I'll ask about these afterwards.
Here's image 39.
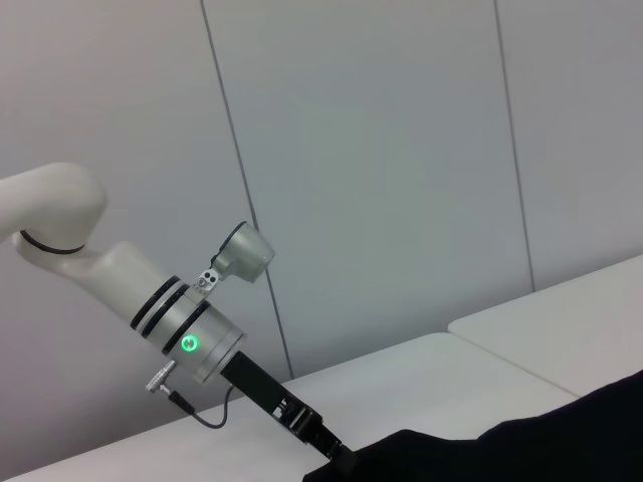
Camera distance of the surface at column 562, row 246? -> about 918 millimeters
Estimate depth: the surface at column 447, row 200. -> about 855 millimeters
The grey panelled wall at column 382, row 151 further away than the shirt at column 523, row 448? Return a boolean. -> true
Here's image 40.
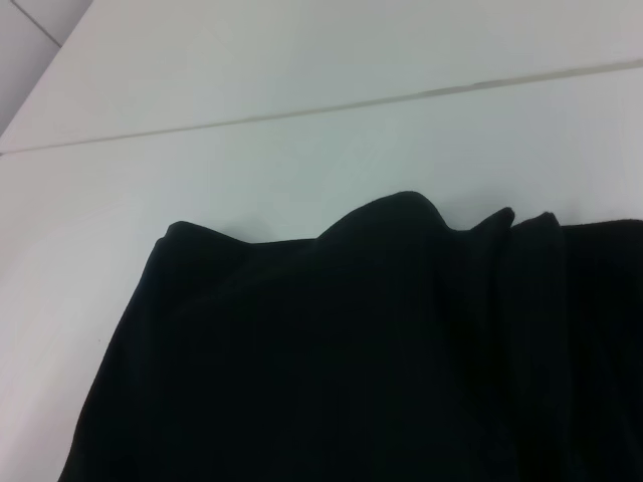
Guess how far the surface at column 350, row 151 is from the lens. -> about 369 millimeters
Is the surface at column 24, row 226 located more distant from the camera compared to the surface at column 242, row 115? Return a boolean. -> true
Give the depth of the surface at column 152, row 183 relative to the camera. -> about 468 millimeters
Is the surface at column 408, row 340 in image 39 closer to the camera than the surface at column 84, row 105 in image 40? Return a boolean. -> false
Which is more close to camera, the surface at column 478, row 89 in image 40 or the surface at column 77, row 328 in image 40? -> the surface at column 478, row 89 in image 40
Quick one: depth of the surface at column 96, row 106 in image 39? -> about 720 millimeters
